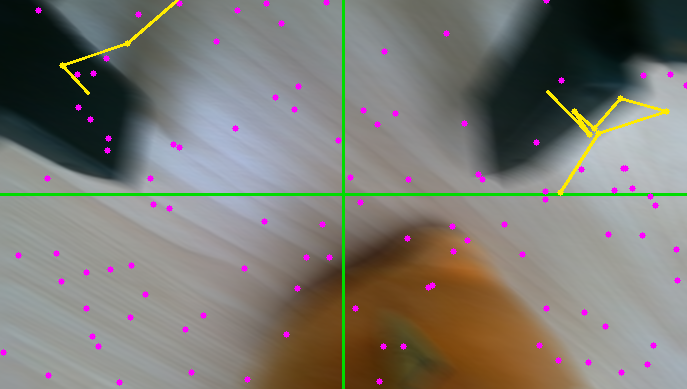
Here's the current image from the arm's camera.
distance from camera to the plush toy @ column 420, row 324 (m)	0.077
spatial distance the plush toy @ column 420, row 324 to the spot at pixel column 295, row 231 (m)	0.052
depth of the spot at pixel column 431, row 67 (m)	0.092
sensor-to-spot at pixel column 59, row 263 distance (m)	0.121
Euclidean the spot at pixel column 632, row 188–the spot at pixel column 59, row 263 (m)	0.185
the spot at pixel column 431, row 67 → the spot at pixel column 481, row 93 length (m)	0.014
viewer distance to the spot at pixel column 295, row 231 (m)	0.115
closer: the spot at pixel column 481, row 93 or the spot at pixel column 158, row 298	spot at pixel column 481, row 93
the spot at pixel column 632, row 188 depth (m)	0.107
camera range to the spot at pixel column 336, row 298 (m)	0.097
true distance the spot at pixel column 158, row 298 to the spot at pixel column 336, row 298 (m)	0.072
